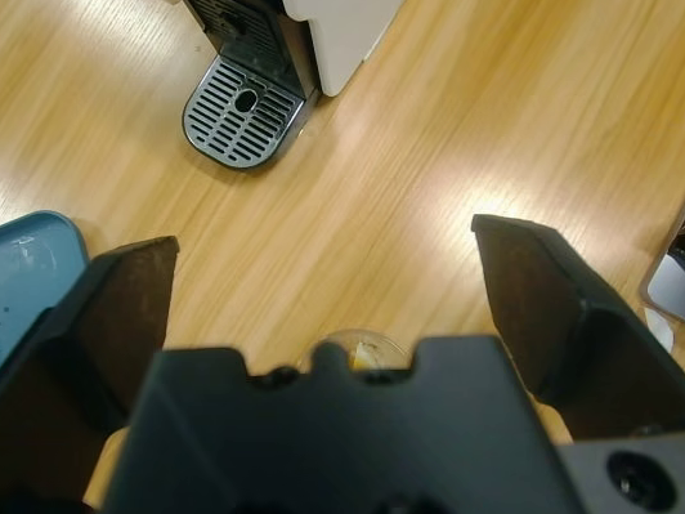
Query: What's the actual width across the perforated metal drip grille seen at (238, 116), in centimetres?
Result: 8.0
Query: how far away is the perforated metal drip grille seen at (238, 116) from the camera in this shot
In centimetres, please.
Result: 29.4
